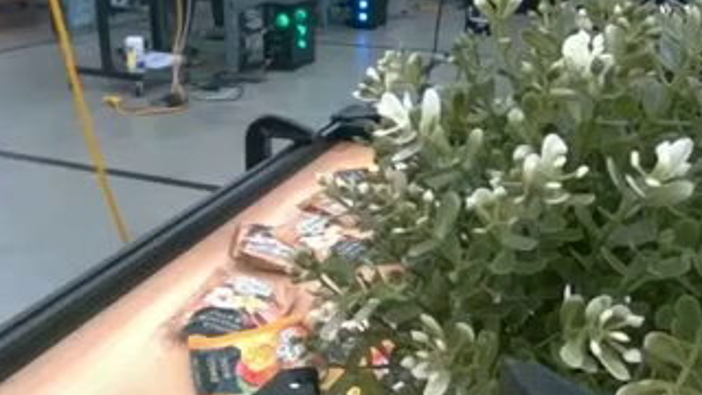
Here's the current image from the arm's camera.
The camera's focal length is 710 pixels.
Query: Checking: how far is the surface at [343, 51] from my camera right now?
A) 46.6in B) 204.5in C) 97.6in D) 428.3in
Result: B) 204.5in
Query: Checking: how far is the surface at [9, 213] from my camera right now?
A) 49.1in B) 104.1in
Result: B) 104.1in
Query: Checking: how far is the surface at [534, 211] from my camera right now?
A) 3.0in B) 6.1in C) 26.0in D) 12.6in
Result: B) 6.1in
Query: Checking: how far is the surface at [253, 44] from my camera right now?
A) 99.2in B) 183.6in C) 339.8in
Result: B) 183.6in
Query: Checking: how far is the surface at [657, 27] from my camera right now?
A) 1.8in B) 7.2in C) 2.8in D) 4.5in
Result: B) 7.2in
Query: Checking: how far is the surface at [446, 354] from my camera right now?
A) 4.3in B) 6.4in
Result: B) 6.4in
